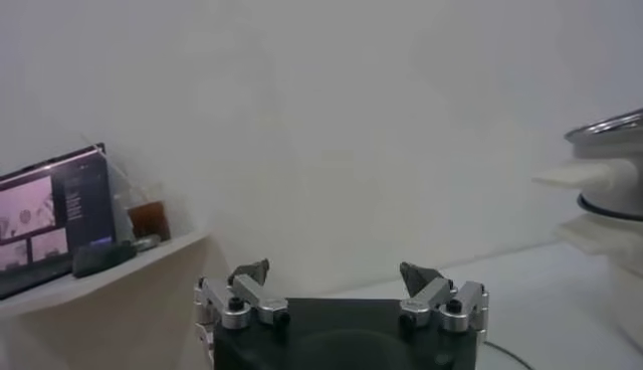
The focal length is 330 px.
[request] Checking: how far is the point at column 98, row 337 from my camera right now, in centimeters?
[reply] 81.4cm
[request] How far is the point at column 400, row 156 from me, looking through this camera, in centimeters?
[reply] 63.7cm
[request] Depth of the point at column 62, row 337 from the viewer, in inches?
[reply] 33.0in
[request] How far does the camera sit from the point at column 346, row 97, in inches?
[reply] 25.4in
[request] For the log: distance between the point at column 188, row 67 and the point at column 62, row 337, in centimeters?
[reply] 75.5cm
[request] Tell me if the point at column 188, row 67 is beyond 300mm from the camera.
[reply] yes
